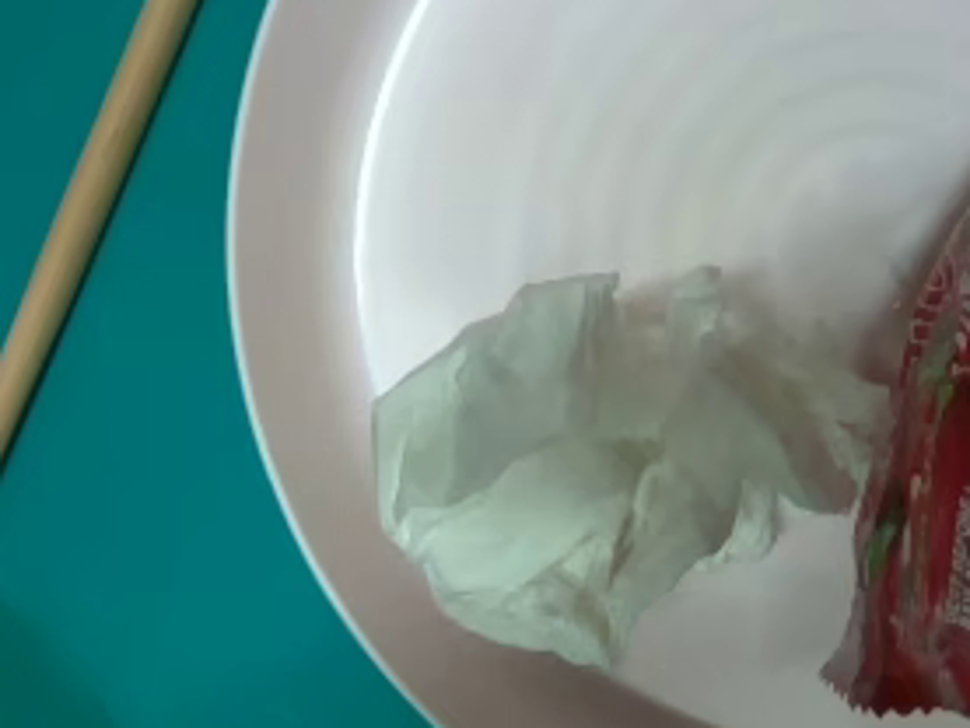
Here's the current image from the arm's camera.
Q: What's the grasp width for the white tissue? Give it in m.
A: 0.057
Q: Is it the white tissue or the white plate at (x=660, y=33) that's closer to the camera?
A: white tissue
